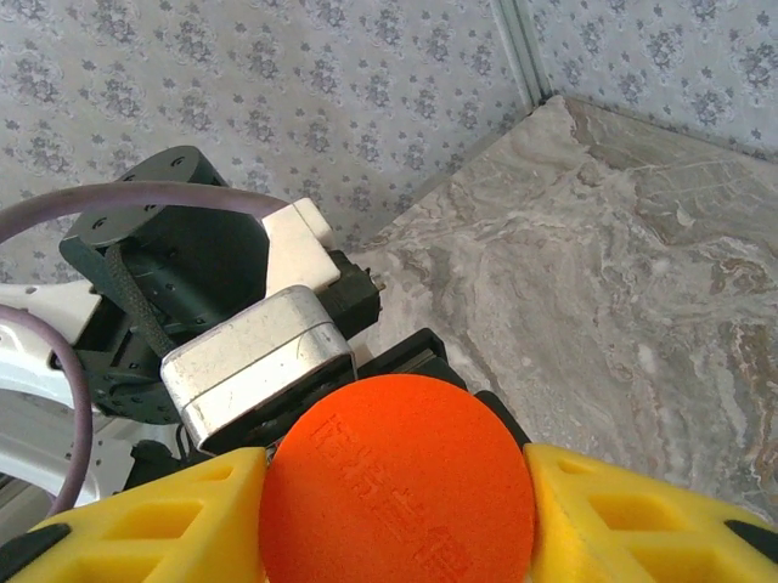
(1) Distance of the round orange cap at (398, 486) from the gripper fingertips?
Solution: 1.4 cm in a straight line.
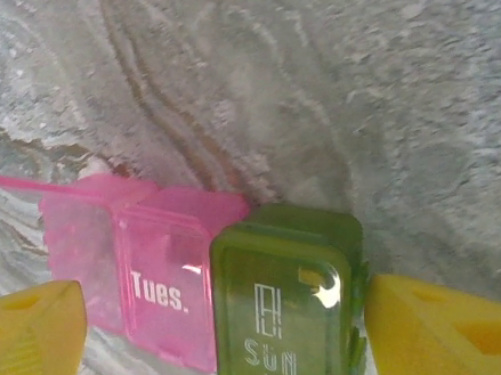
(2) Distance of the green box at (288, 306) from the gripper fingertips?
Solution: 1.4 cm in a straight line.
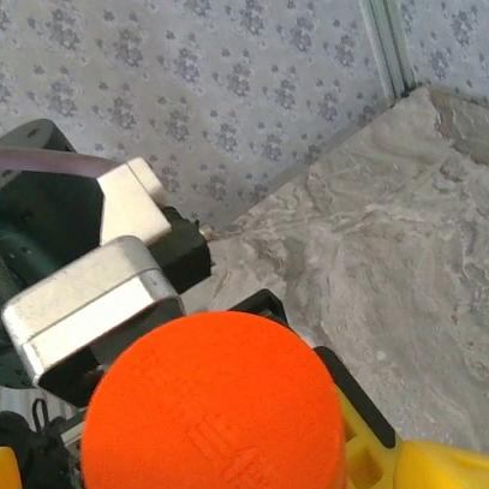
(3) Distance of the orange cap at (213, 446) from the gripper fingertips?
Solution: 1.6 cm in a straight line.
